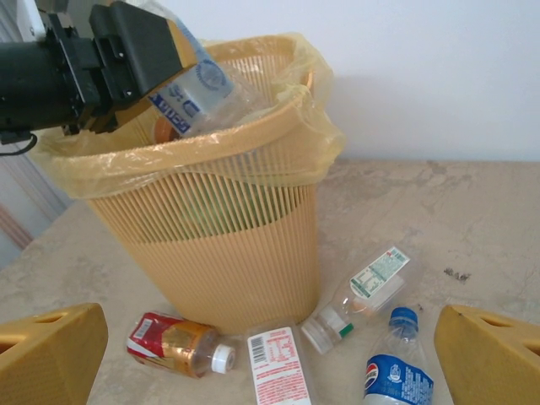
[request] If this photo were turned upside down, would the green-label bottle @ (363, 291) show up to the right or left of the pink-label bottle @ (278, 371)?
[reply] Left
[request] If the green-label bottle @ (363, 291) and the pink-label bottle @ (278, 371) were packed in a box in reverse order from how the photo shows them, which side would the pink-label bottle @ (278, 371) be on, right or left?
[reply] Right
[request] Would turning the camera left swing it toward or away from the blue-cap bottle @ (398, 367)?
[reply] Away from
